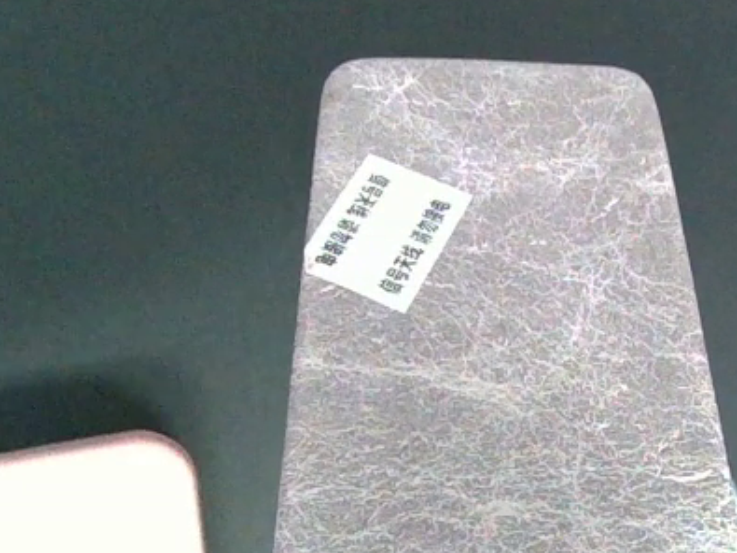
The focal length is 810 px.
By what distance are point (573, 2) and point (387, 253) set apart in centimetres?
20.5

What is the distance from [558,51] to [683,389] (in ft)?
0.67

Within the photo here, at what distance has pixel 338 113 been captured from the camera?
154 millimetres

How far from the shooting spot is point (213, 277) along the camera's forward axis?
274 millimetres

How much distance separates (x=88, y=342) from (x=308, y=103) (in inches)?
4.02

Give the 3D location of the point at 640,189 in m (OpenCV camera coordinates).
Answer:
(0.050, -0.016, 0.143)

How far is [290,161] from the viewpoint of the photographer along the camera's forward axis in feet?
0.92

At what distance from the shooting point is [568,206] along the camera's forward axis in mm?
142

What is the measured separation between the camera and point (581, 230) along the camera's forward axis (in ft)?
0.46

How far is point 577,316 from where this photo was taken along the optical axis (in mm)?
130

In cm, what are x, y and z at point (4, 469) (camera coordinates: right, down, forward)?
(-9.2, 5.0, 23.2)

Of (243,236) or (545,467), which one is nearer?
(545,467)

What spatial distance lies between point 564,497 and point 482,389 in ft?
0.07

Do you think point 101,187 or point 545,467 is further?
point 101,187

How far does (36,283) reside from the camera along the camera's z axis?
0.27 metres

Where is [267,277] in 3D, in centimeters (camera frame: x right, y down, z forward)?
(-3.1, 0.0, 27.6)

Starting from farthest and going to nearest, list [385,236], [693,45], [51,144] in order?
[693,45] > [51,144] > [385,236]

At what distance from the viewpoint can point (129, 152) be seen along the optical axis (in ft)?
0.89

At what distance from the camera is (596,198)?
0.14 metres

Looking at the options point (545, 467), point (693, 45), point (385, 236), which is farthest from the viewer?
point (693, 45)

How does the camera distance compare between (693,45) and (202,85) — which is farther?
(693,45)

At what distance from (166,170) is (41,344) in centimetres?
6.4

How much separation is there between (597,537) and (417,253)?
54 millimetres
